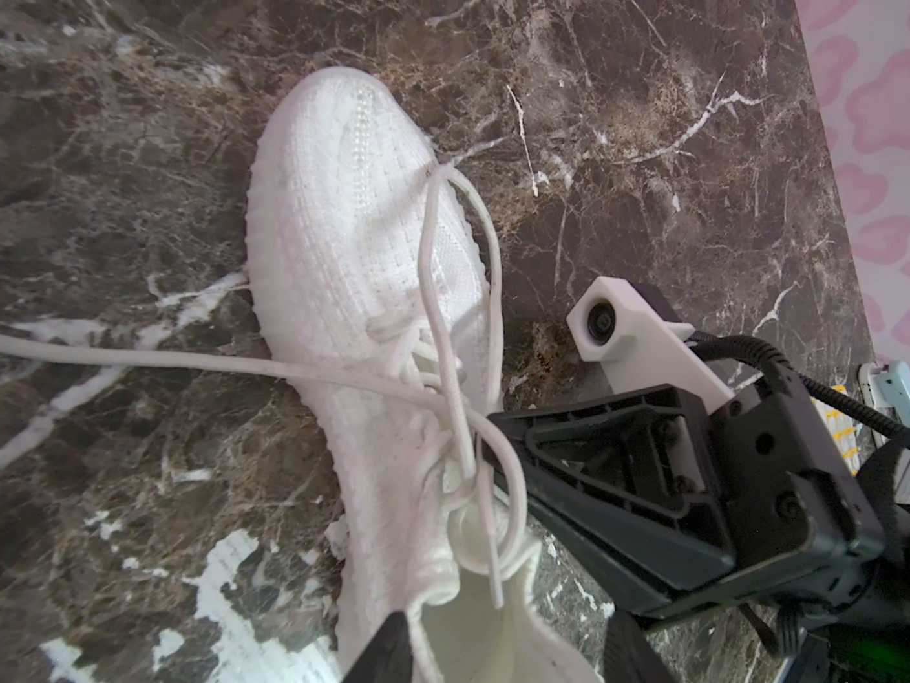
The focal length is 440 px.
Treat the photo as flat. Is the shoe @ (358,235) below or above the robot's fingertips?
The shoe @ (358,235) appears above the robot's fingertips in the photo.
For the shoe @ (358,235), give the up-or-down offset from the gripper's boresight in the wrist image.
Shift 6.3 centimetres up to line up.
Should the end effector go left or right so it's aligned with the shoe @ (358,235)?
Left for the shoe @ (358,235).
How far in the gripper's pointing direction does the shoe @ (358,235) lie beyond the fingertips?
10.1 centimetres or so.
